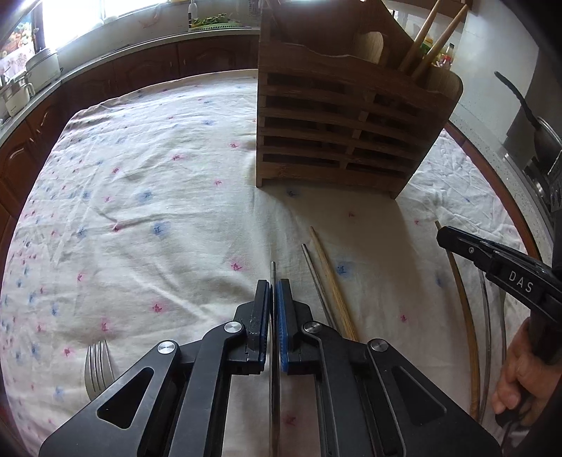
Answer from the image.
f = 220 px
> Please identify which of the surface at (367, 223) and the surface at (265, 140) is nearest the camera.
the surface at (265, 140)
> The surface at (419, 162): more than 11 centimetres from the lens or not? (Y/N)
Y
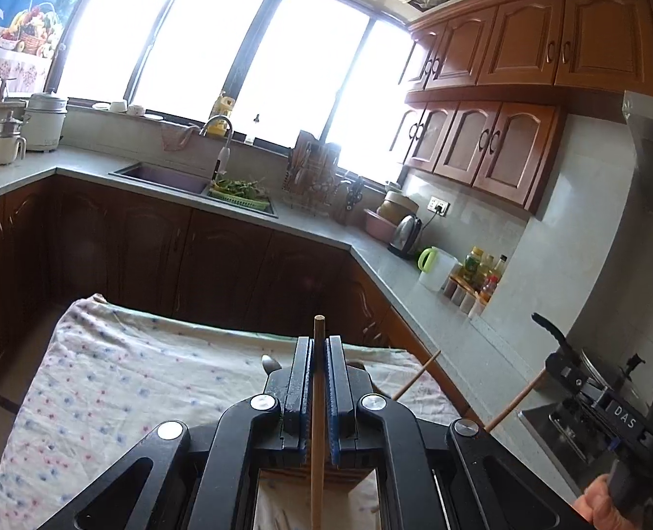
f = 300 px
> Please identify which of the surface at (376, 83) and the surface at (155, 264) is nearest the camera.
the surface at (155, 264)
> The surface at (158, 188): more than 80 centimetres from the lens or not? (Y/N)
Y
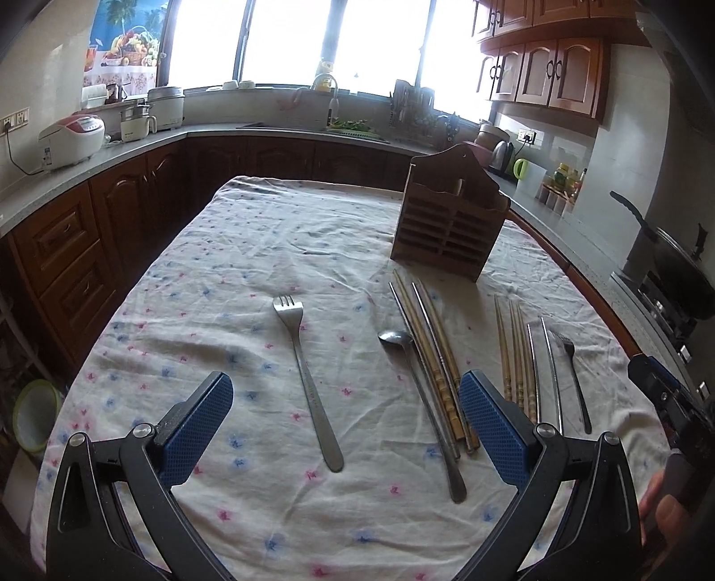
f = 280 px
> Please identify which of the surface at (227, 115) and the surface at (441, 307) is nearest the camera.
the surface at (441, 307)
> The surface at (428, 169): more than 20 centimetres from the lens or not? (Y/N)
Y
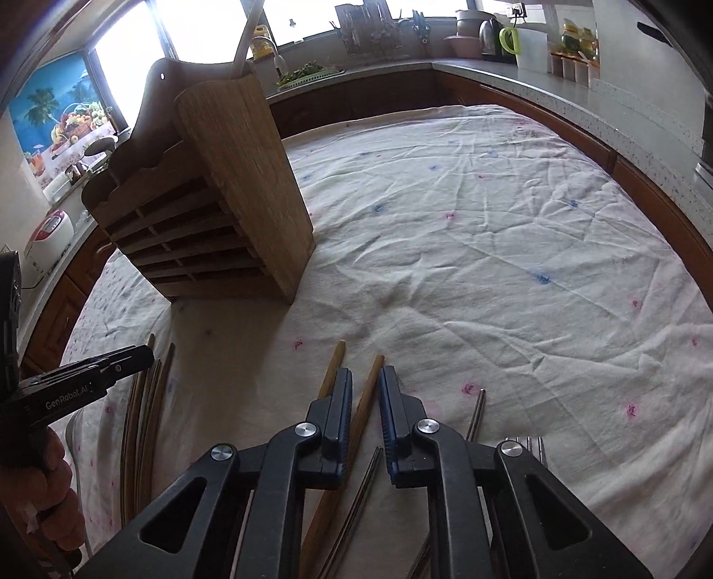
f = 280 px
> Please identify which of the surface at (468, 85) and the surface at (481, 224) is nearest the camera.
the surface at (481, 224)
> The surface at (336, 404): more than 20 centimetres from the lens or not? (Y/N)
N
